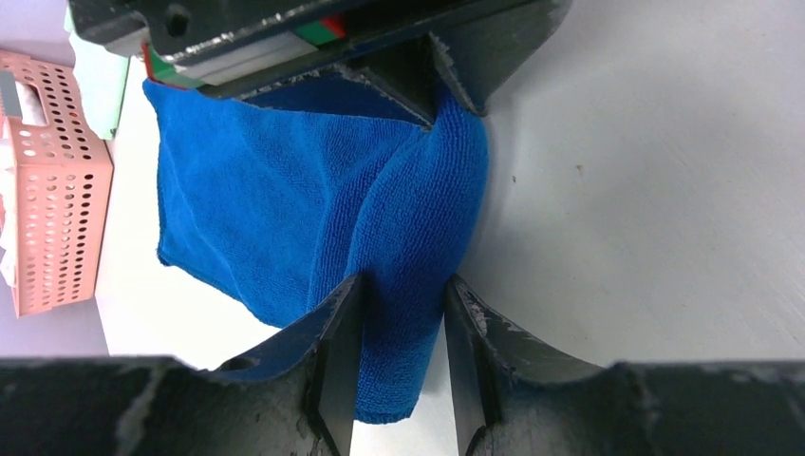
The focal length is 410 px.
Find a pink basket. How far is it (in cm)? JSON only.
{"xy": [63, 161], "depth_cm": 42.7}
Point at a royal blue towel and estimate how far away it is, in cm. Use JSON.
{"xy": [308, 199], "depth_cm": 19.4}
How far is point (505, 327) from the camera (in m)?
0.093
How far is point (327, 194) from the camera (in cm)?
17.6
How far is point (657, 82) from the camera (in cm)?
10.2
